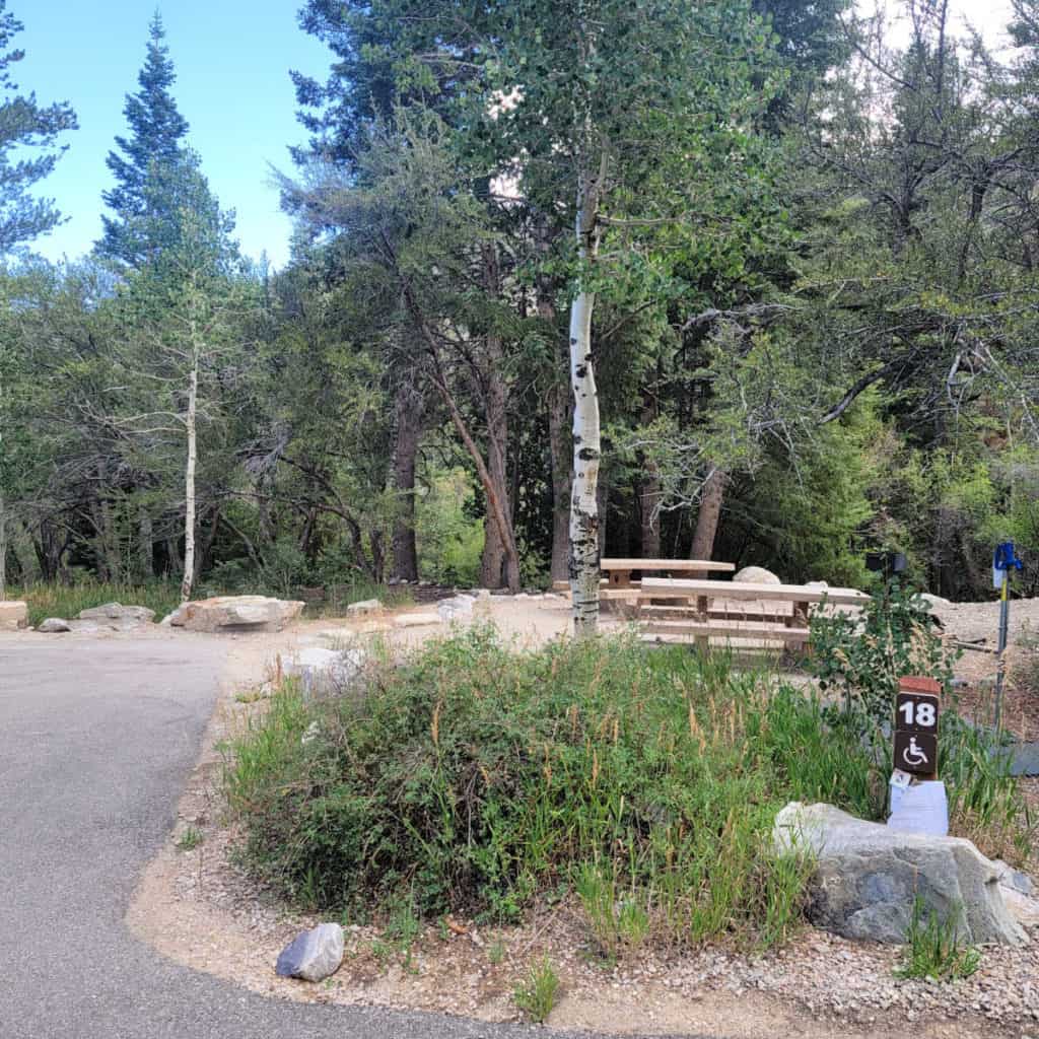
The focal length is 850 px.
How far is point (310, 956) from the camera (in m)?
3.074
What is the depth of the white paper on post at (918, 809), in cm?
361.9
